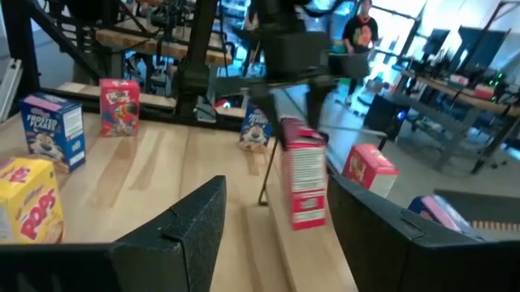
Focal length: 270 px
Which one is closer up, the red cereal box at column 304, row 170 or the blue cereal box at column 51, row 114?
red cereal box
real length of the blue cereal box at column 51, row 114? Answer in inches. Just the number.
5.1
